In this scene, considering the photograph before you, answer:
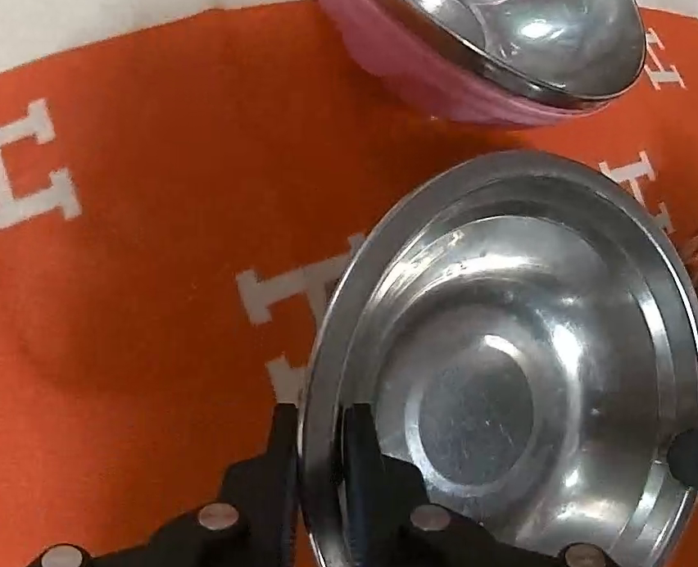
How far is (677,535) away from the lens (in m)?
0.133

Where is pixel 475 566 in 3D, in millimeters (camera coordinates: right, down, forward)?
(20, 42, 65)

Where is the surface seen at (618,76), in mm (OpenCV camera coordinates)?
(89, -67, 137)

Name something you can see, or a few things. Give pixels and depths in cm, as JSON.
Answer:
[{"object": "orange woven cloth", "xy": [120, 83], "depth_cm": 14.7}]

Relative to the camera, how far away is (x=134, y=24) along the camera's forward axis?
0.152m

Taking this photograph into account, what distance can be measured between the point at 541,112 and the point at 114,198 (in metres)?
0.129

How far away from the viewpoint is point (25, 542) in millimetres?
115

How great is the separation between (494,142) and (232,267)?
0.381 ft

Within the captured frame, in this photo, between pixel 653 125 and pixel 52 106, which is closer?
pixel 52 106

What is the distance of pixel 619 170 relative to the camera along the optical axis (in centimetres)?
21.9

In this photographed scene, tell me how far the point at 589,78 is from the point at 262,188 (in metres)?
0.114

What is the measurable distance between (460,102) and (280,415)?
9.6cm

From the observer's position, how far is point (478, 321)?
0.167 meters

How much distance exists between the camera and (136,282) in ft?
0.460

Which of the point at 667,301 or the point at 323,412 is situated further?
the point at 667,301

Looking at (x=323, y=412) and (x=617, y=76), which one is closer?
(x=323, y=412)

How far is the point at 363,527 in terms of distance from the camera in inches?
3.05

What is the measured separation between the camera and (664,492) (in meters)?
0.143
